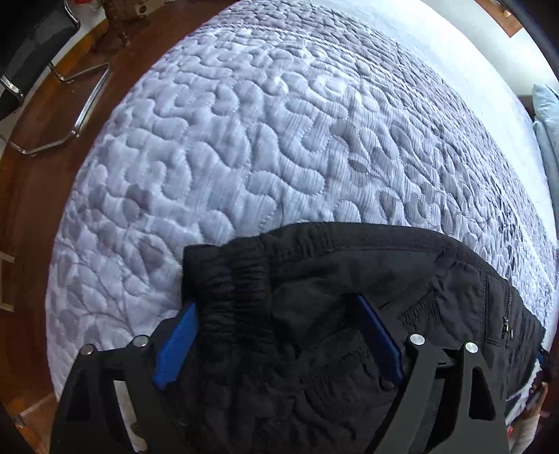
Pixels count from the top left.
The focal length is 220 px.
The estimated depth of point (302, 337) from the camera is 0.11 m.
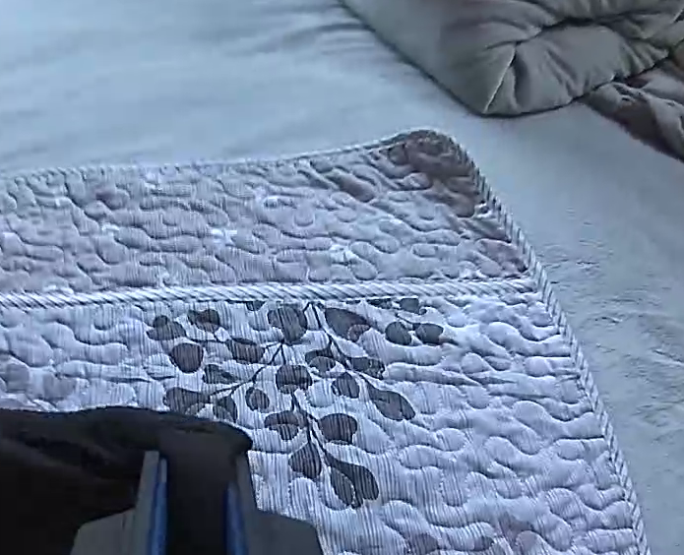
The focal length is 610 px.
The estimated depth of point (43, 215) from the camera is 0.44 m.
